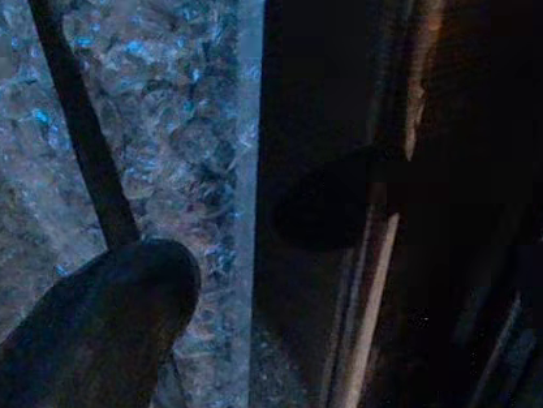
- Depth comparison between pixel (397, 74) and pixel (146, 223): which is farther?
- I think pixel (146, 223).
- Guess how far pixel (155, 256) is from the lens. Use metres.
- 0.09 m, roughly.
- is pixel (283, 26) behind pixel (479, 266) depth-wise
Write 1 for yes and 0 for no.
- 0
- Estimate the camera's range to pixel (261, 164). Use metres.
- Depth: 0.09 m.
- Range to pixel (445, 16)? Use metres.
- Looks like 0.07 m.
- From pixel (146, 223), how far is pixel (283, 26)? Use metres.
- My estimate is 0.05 m.
